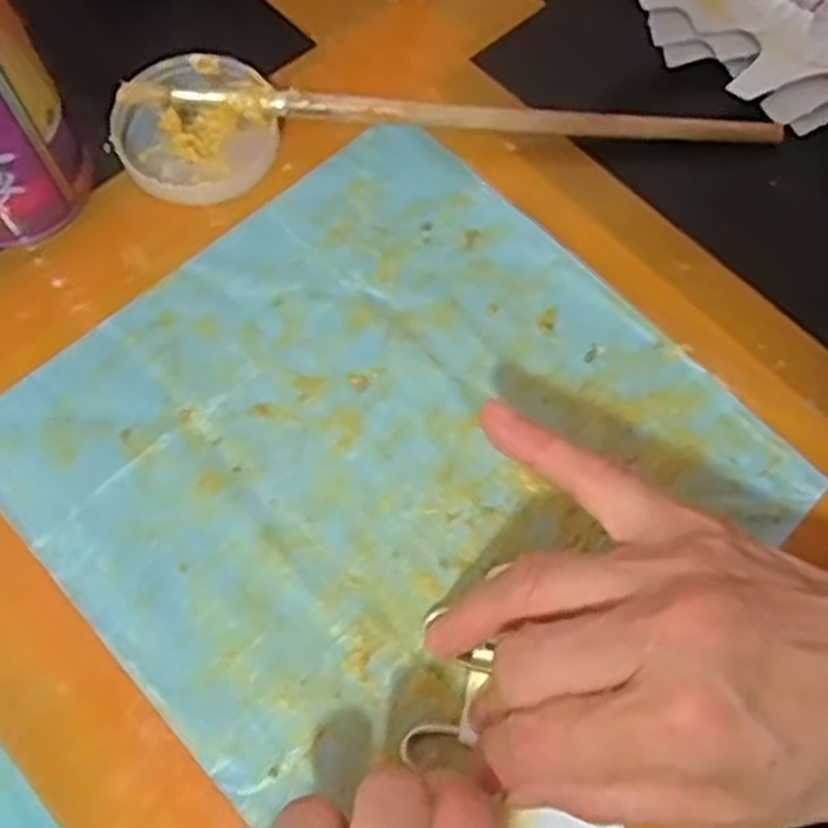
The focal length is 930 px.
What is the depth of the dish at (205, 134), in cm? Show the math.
Endpoints: (109, 130), (280, 130)
Actual span ≈ 7.1 cm
Span in the image = 280 - 109 = 171 px
Distance from the camera = focal length × actual span / span in the image = 930 × 7.1 / 171 = 38.6 cm
